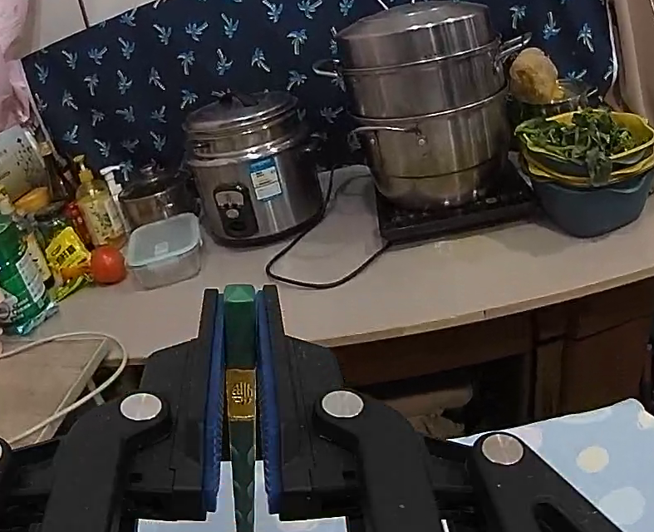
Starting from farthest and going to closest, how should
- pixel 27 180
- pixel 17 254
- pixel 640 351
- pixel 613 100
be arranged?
pixel 27 180, pixel 613 100, pixel 640 351, pixel 17 254

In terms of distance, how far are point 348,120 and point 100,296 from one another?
0.686 meters

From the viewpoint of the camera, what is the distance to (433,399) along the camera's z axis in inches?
47.47

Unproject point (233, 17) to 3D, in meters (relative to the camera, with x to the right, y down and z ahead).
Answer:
(-0.199, -0.548, 1.035)

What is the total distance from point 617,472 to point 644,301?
0.495m

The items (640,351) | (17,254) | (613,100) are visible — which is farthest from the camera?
(613,100)

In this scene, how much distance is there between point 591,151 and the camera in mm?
655

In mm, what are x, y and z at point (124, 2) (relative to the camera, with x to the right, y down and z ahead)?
(-507, -664, 1113)

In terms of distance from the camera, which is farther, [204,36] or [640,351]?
[204,36]

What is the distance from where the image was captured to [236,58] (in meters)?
1.084

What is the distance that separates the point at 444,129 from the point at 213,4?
61.7 cm

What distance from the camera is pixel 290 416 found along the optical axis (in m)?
0.083

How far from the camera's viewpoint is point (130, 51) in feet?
3.545

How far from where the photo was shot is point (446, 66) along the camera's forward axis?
0.733m

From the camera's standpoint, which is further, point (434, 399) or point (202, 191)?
point (434, 399)

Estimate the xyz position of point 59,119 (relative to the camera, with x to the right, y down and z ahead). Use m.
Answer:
(-0.700, -0.373, 1.182)

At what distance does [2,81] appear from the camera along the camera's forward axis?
1014 millimetres

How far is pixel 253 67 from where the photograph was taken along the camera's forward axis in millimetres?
1093

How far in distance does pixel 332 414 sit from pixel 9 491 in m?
0.051

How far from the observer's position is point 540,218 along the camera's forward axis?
846 millimetres

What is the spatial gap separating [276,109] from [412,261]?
37.3 centimetres

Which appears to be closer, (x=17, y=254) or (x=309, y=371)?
(x=309, y=371)

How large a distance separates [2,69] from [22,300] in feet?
2.011
